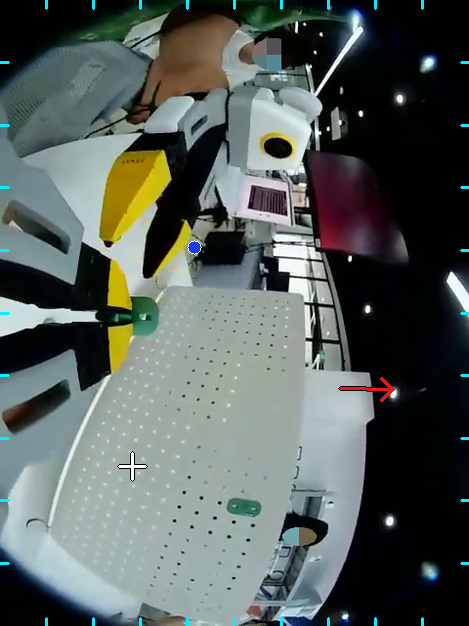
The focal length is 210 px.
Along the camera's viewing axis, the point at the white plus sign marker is 0.233 meters out.
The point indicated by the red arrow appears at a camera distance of 1.719 meters.
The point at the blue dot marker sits 2.453 meters from the camera.
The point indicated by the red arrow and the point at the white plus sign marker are 2.625 meters apart.
